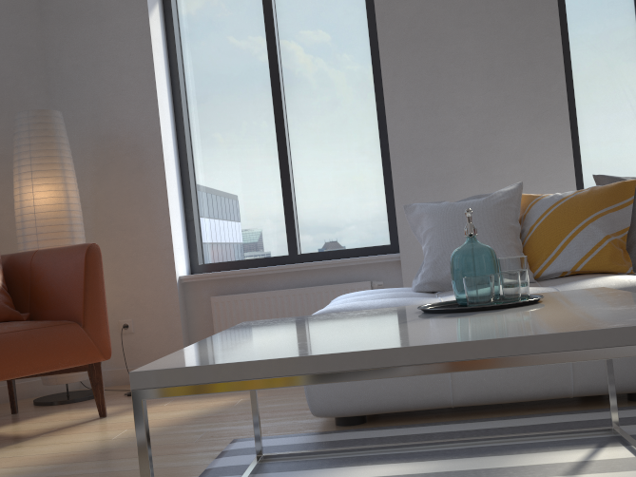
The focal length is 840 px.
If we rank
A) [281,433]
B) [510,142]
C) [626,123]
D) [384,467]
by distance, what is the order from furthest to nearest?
1. [626,123]
2. [510,142]
3. [281,433]
4. [384,467]

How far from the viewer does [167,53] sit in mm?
5262

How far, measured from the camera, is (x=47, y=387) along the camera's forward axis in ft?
15.8

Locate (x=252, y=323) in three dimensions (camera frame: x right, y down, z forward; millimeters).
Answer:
(-193, 251, 2478)

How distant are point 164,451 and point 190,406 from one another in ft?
3.11

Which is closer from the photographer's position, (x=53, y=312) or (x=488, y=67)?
(x=53, y=312)

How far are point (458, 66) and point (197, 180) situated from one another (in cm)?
177

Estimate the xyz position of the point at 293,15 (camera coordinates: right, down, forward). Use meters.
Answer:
(-0.15, -1.39, 5.31)

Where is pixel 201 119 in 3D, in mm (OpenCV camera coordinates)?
(-741, -754, 5366)

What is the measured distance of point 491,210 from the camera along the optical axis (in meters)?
3.60

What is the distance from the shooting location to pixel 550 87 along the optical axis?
4.69 metres

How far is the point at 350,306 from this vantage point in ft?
10.0

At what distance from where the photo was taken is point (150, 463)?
1521 millimetres

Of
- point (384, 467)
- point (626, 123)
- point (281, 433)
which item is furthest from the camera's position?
point (626, 123)

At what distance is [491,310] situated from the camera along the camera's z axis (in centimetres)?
207

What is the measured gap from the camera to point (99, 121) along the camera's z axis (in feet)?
16.2

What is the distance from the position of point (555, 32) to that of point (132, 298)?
9.27 ft

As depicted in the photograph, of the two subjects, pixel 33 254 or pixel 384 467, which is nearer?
pixel 384 467

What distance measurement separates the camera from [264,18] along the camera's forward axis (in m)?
5.21

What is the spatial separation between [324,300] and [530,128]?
1.50m

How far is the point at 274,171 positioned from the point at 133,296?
1176 mm

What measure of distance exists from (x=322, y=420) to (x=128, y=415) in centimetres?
105
